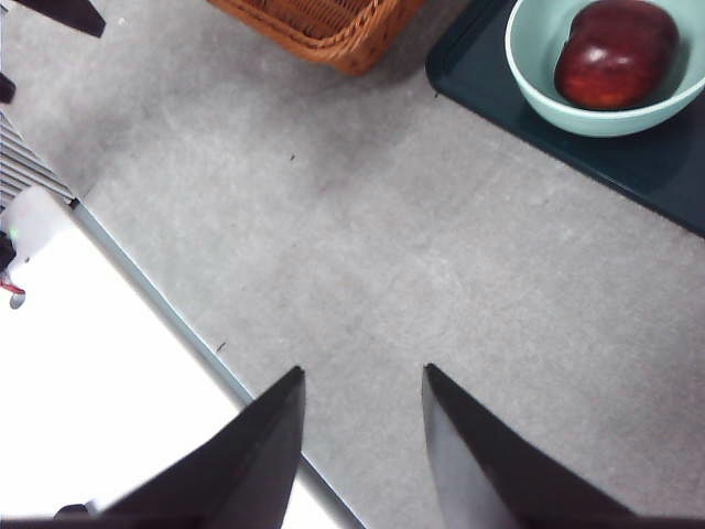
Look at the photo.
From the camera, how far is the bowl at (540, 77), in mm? Maybe 326 millimeters.
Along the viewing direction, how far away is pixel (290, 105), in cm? About 41.7 centimeters.
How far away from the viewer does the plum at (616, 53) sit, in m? Roughly 0.276 meters from the viewpoint.
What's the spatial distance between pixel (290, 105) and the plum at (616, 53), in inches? Around 9.7 inches.
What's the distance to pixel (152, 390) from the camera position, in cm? 37.2 centimeters.
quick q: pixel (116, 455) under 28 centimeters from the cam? no
